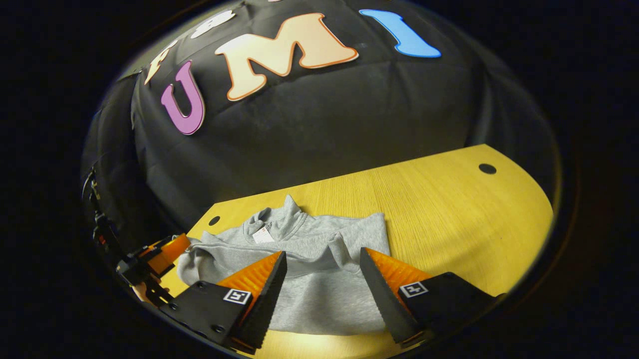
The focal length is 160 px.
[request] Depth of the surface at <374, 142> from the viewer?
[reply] 16.4in
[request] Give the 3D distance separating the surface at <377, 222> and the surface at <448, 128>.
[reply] 16.8in
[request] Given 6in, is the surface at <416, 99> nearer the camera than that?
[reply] no
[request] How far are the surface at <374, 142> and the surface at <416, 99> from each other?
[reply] 7.8in
